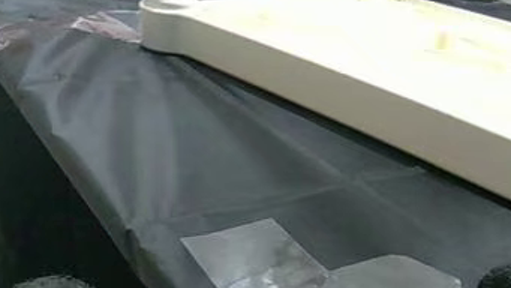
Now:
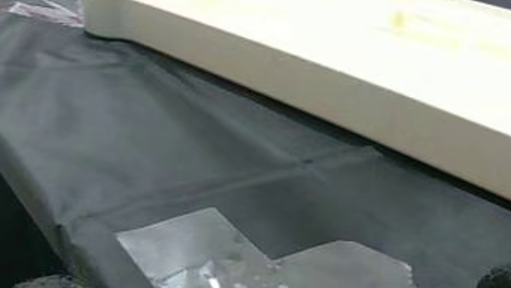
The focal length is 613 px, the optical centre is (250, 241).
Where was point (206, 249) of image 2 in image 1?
[266, 258]
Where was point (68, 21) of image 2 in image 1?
[127, 37]
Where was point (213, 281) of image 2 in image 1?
[274, 287]
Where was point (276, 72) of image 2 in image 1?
[328, 91]
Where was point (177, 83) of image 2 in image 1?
[231, 99]
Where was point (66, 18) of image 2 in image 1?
[125, 34]
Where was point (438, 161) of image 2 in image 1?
[485, 181]
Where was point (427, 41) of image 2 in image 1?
[474, 64]
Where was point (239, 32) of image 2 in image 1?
[292, 51]
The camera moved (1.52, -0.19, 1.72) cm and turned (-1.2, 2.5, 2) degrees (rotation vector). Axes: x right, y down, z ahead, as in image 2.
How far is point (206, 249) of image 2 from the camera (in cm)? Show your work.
Match in image 1: (266, 258)
Lens distortion: small
Without the rotation = (266, 258) rotated by (1.2, -2.5, -2) degrees = (240, 245)
Shift in x = 240 - 206 = 34 px
Pixels from centre = 240 - 250 = -10 px
Depth = (focal length * move right - pixels from centre * move ahead) / shift = (613 * 1.52 - (-10) * 1.72) / 34 = (931.76 - (-17.2)) / 34 = 948.96 / 34 = 27.9 cm
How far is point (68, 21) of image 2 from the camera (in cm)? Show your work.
Match in image 1: (127, 37)
Lens distortion: small
Without the rotation = (127, 37) rotated by (1.2, -2.5, -2) degrees = (90, 25)
Shift in x = 90 - 68 = 22 px
Pixels from centre = 90 - 250 = -160 px
Depth = (focal length * move right - pixels from centre * move ahead) / shift = (613 * 1.52 - (-160) * 1.72) / 22 = (931.76 - (-275.2)) / 22 = 1206.96 / 22 = 54.9 cm
